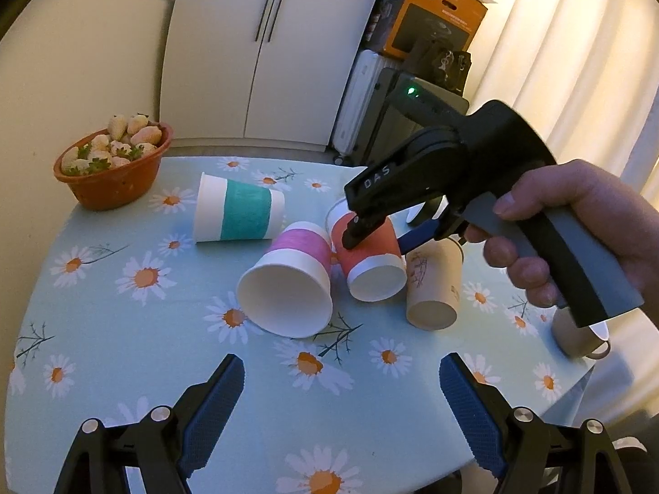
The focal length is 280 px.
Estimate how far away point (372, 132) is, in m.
1.182
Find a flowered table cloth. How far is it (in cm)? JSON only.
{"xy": [341, 423], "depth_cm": 19.4}
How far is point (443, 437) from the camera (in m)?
0.203
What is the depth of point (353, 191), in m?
0.180
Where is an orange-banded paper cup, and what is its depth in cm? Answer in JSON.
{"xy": [373, 267], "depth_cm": 23.7}
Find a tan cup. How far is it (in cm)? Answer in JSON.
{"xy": [434, 265], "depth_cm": 26.9}
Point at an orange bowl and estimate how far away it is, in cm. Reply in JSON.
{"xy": [114, 187], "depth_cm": 23.3}
